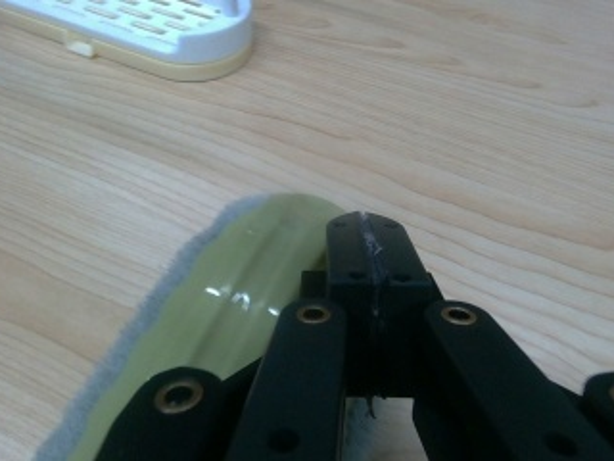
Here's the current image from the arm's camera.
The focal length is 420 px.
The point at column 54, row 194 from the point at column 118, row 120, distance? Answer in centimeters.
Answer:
Best guess: 5 cm.
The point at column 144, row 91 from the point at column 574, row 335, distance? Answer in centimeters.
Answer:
Best guess: 23 cm.
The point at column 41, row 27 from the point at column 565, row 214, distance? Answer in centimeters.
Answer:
Best guess: 29 cm.
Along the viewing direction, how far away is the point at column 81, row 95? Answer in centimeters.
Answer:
That's 22 cm.
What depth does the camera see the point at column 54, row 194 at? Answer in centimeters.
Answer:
Maybe 18 cm.
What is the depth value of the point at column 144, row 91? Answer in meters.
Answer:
It's roughly 0.22 m from the lens.
